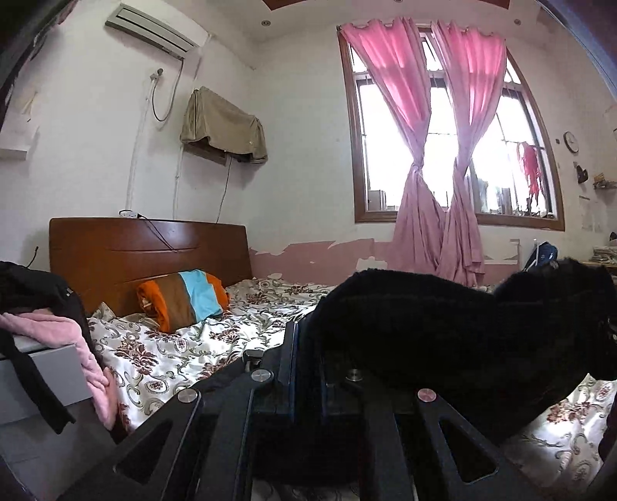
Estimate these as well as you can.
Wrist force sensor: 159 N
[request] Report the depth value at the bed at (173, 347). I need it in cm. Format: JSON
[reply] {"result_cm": 71}
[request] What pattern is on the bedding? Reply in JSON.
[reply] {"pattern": "floral with swirls"}
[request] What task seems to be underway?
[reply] The gripper seems to be handling a large piece of black fabric over the bed.
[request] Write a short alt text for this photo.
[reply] A gripper's view of a bedroom with a tall window, a bed and a bundle of dark fabric in front.
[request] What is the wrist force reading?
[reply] 159 N
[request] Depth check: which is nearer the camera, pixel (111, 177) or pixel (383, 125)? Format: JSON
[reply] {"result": "pixel (111, 177)"}
